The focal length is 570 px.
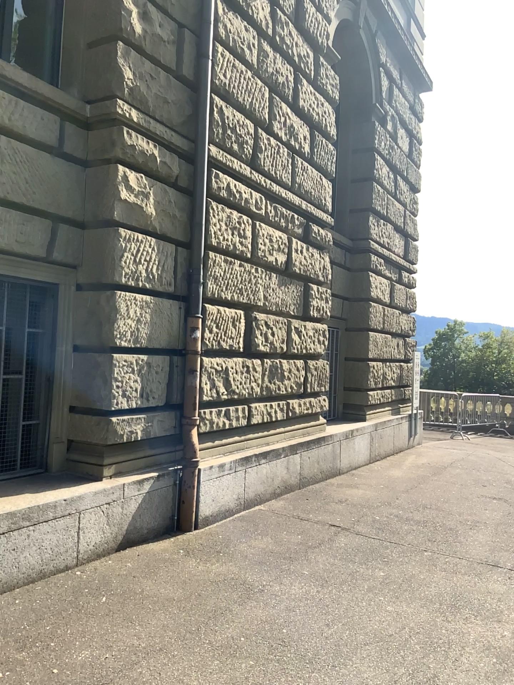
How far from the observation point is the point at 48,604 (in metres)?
3.44

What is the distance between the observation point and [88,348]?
15.2ft

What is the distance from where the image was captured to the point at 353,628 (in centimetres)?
349

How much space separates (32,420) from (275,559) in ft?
7.25

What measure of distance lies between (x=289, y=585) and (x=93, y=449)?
6.03 feet

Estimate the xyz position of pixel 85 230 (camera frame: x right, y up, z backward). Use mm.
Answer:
(-1388, 856, -4668)

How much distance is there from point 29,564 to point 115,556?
2.42 ft

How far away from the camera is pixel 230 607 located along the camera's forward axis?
3.63 metres

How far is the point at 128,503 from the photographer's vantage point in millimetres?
4535

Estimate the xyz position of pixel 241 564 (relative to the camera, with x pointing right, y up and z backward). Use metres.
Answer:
(-0.11, -1.74, -4.34)

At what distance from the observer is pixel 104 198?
4.74 meters

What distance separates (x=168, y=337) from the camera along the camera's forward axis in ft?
16.4

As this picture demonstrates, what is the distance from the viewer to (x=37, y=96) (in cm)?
431

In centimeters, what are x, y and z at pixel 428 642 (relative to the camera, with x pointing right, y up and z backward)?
(100, -178, -332)

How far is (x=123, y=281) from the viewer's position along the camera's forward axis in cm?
473

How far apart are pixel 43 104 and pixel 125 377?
87.1 inches

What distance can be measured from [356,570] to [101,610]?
1966 mm
